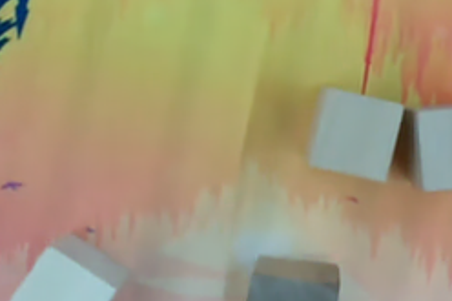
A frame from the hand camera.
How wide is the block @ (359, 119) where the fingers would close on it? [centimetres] 3.1cm.
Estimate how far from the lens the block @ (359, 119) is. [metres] 0.305m.
